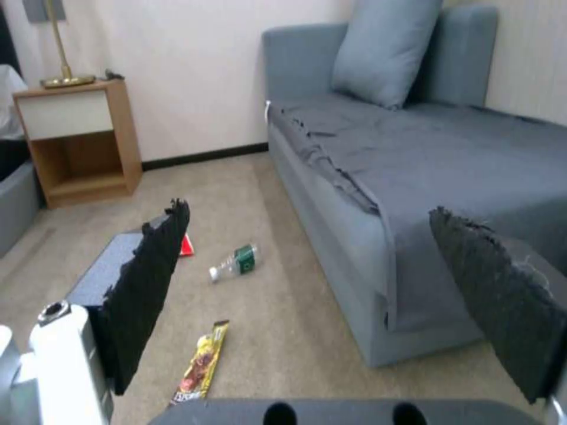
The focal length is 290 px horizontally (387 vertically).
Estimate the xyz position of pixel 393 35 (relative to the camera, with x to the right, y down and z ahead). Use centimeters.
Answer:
(45.9, -56.4, 120.1)

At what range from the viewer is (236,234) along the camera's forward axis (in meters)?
1.175

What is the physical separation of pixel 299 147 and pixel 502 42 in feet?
2.805

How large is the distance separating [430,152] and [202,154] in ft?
4.785

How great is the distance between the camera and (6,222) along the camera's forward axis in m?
1.166

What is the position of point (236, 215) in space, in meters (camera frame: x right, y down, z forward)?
(-0.215, 0.007, 1.299)

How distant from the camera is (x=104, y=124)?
4.626 feet

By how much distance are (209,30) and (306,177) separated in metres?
1.195

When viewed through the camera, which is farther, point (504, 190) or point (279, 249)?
point (279, 249)

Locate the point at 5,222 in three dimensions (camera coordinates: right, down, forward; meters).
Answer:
(-1.137, 0.028, 1.160)

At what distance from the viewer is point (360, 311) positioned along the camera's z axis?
67.0 cm

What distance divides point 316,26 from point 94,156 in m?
1.419

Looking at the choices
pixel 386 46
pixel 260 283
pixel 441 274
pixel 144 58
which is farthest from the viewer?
pixel 144 58

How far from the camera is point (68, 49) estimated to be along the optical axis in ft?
5.155

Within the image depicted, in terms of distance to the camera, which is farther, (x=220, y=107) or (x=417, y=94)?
(x=220, y=107)

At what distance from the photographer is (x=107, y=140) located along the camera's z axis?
1.644 m

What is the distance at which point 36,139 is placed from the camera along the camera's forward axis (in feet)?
4.455

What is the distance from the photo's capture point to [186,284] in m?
0.948

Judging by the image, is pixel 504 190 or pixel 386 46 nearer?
pixel 504 190

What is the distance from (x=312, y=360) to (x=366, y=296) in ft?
0.643

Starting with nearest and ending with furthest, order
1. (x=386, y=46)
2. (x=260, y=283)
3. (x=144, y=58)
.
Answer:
(x=260, y=283)
(x=386, y=46)
(x=144, y=58)

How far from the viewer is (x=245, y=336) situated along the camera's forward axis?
0.773m

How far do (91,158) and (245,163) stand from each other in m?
0.889
